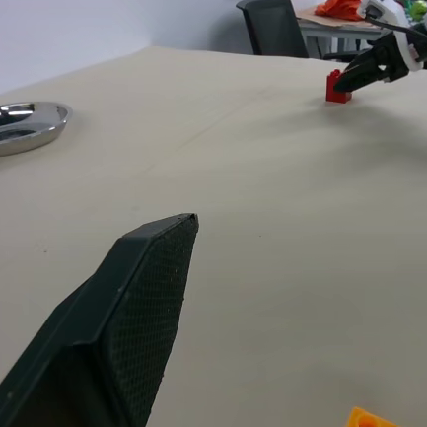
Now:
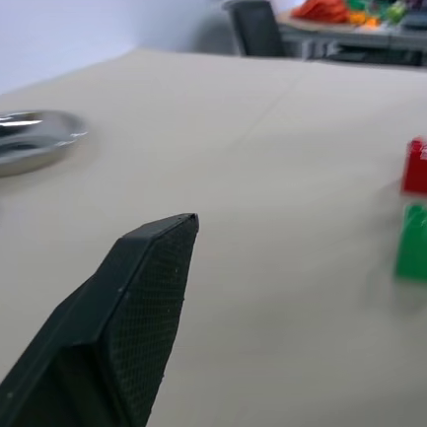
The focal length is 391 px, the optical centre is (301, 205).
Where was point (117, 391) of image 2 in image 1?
on the gripper
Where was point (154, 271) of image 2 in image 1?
on the gripper
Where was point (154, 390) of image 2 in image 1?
on the gripper
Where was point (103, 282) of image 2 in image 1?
on the gripper
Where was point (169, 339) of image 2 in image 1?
on the gripper
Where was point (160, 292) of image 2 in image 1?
on the gripper
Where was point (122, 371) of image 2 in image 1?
on the gripper
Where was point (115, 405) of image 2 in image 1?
on the gripper
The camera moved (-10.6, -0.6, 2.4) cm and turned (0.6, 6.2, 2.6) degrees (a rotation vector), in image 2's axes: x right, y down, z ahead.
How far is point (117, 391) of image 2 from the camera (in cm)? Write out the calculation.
Match in image 1: it moves with the camera, so can't triangulate
Depth by eye ≈ 6.1 cm
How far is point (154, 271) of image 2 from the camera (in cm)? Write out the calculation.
Match in image 1: it moves with the camera, so can't triangulate
Depth by eye ≈ 7.3 cm
